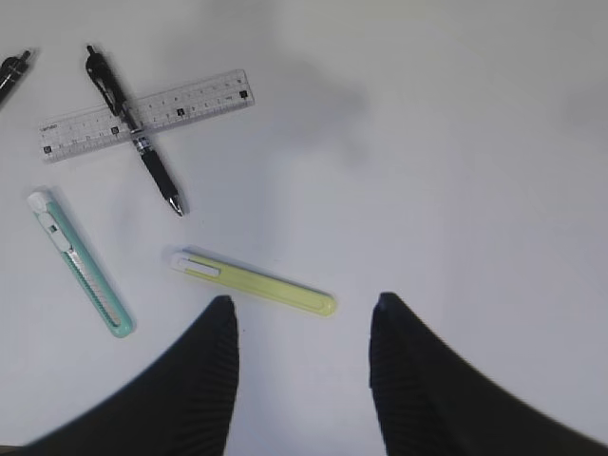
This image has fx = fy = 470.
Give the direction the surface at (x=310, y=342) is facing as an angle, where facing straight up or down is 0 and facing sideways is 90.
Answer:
0 degrees
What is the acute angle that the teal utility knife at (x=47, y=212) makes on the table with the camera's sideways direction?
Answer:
59 degrees
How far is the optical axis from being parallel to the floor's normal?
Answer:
3 degrees
